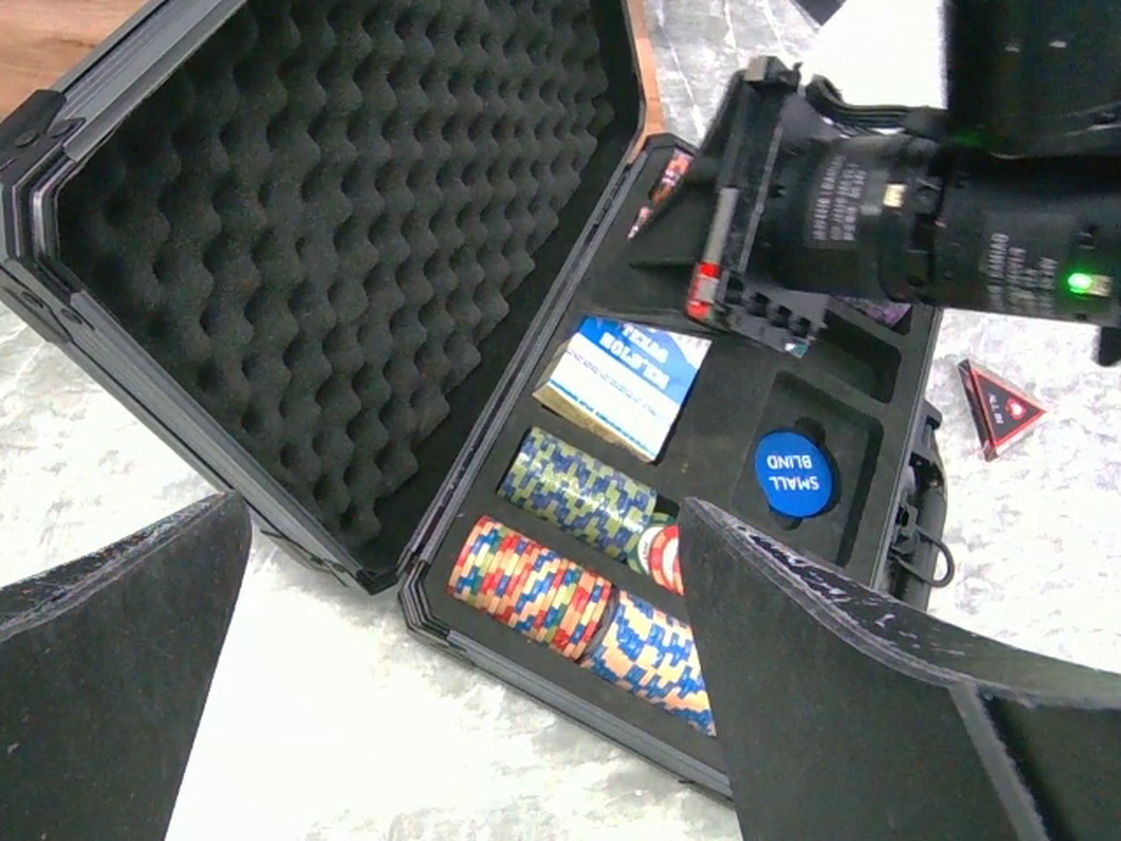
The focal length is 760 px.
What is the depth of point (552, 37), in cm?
39.3
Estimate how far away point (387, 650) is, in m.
0.367
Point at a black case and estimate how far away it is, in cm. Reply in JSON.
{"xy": [319, 191], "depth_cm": 28.1}
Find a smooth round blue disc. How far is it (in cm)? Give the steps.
Position in the image: (794, 465)
Opposite edges: (794, 431), (794, 515)
Apparent size = 515 - 431 = 84 px
True size ≈ 4.8 cm
Depth = focal length * true size / apparent size = 760 * 4.8 / 84 = 43.4 cm
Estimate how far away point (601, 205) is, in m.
0.425
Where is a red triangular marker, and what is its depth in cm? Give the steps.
Position in the image: (1004, 410)
Opposite edges: (959, 371), (1017, 437)
Apparent size = sqrt((1017 - 959)^2 + (437 - 371)^2) = 88 px
True size ≈ 5.5 cm
Depth = focal length * true size / apparent size = 760 * 5.5 / 88 = 47.5 cm
